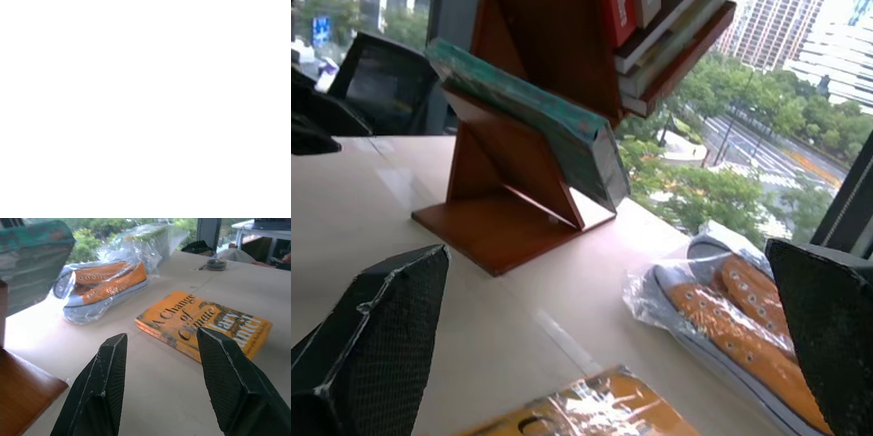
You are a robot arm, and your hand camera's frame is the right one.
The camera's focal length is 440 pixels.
(1) Tell which is farther away: the bookshelf at pixel (512, 189) or the book at pixel (540, 118).
Solution: the bookshelf
(2) Tell me how far into the scene the surface at (658, 235) sits, measured from the camera. [cm]
Solution: approximately 68.6 cm
(3) From the camera's point of view, which is nearer: the surface at (352, 307) or the surface at (712, 340)?
Solution: the surface at (352, 307)
(4) the camera and the surface at (610, 315) less than 30 cm apart?
Solution: no
(5) Depth to the surface at (479, 164), please. [cm]
Solution: approximately 61.4 cm
(6) Which is nearer in depth, the surface at (652, 266) or the surface at (789, 407)?
Solution: the surface at (789, 407)
